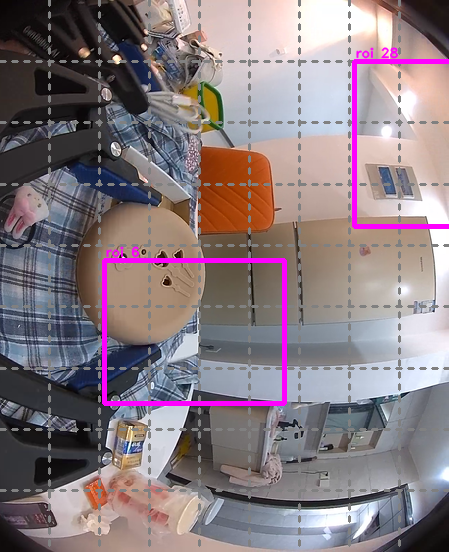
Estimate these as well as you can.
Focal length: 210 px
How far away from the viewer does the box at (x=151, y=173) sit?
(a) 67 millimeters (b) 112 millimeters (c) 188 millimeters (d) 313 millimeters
(d) 313 millimeters
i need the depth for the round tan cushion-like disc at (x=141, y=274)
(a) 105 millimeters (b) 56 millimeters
(a) 105 millimeters
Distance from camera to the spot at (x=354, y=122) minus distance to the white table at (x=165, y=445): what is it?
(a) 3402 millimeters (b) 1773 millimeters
(b) 1773 millimeters
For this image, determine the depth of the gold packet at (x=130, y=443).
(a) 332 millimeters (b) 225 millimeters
(b) 225 millimeters
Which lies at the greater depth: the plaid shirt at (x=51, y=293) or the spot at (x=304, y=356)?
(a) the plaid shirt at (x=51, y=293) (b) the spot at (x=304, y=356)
(b) the spot at (x=304, y=356)
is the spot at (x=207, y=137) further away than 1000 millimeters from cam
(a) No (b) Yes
(b) Yes
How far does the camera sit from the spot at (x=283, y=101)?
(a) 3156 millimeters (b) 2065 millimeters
(b) 2065 millimeters
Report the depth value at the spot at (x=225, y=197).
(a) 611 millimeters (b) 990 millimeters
(a) 611 millimeters
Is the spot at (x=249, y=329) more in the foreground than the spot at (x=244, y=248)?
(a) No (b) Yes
(a) No
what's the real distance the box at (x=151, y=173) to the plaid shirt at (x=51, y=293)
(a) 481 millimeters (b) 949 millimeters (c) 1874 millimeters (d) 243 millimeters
(d) 243 millimeters
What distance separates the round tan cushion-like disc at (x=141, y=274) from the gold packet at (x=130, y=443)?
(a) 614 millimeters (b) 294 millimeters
(b) 294 millimeters
